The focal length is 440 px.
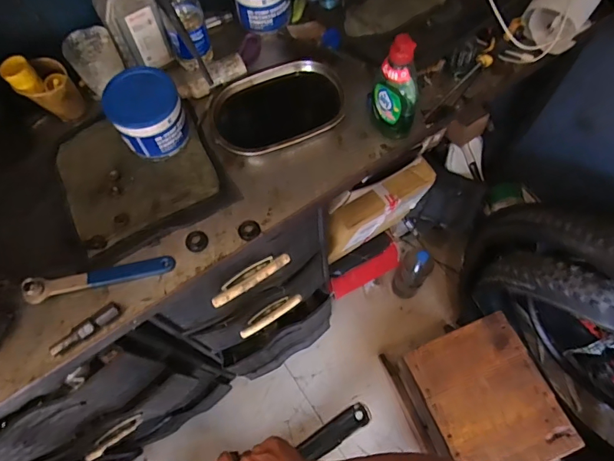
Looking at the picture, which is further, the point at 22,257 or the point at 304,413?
the point at 304,413

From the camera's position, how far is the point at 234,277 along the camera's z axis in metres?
0.705

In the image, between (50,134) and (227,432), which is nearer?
(50,134)

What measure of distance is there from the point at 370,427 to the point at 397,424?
0.261 feet

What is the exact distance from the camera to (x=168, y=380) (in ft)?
2.755

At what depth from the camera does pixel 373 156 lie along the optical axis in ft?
2.167

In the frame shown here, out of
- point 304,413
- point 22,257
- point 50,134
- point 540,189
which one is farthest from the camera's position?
point 304,413

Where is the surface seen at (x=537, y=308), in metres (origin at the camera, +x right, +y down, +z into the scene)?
(0.683, 0.232, 1.303)

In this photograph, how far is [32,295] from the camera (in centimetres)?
57.4

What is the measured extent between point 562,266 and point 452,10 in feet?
1.904

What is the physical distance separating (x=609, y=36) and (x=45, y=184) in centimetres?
99.5

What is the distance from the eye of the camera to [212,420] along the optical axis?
51.85 inches

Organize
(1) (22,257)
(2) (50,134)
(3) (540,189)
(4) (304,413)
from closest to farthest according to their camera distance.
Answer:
(1) (22,257), (2) (50,134), (3) (540,189), (4) (304,413)

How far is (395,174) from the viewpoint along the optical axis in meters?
0.985

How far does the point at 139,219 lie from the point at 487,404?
2.549 ft

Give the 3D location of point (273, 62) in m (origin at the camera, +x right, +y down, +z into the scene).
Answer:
(-0.061, -0.301, 0.788)

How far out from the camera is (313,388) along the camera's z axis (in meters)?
1.327

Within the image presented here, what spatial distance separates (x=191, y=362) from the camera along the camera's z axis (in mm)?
934

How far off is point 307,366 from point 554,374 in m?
0.727

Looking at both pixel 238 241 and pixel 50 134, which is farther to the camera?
pixel 50 134

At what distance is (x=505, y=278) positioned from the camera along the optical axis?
1.047 metres

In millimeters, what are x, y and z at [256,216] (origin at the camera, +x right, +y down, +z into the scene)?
(-72, -20, 631)

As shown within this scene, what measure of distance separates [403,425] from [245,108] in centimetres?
98.4
